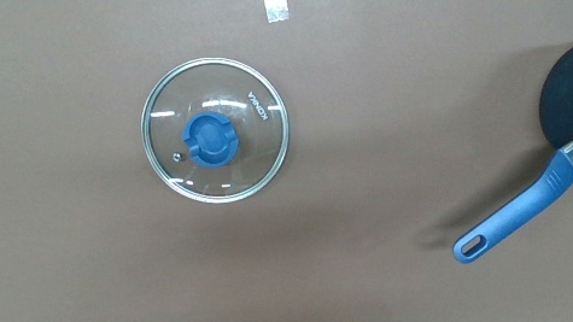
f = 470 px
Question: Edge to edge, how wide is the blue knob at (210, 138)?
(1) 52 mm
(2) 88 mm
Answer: (1)

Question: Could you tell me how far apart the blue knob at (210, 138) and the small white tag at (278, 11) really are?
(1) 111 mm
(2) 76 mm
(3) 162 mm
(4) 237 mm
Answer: (3)

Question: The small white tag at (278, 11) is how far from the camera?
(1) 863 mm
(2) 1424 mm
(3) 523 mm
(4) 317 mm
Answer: (3)

